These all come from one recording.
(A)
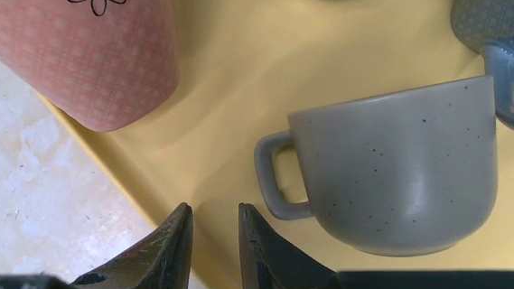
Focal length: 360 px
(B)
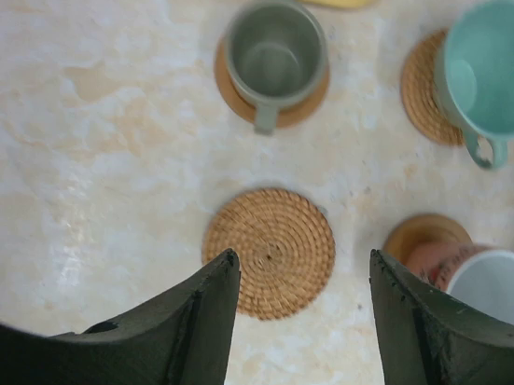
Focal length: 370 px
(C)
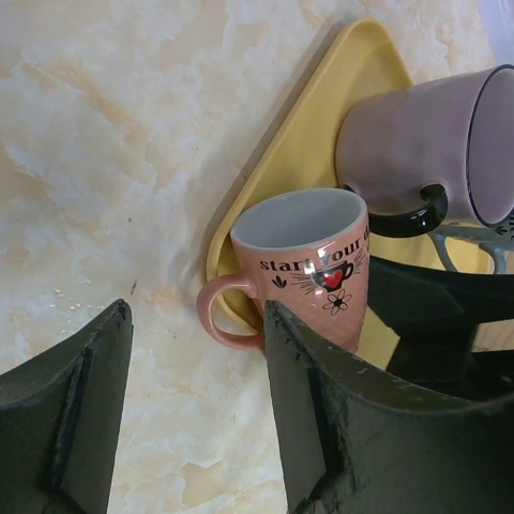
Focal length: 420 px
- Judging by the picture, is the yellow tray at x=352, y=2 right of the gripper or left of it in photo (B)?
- right
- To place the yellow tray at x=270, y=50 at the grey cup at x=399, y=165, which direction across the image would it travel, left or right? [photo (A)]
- right
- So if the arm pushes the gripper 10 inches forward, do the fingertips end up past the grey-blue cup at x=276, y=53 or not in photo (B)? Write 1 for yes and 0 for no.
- 1
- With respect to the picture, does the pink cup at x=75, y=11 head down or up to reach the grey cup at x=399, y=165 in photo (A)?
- down
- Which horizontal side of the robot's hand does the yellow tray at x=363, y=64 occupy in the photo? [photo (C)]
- right
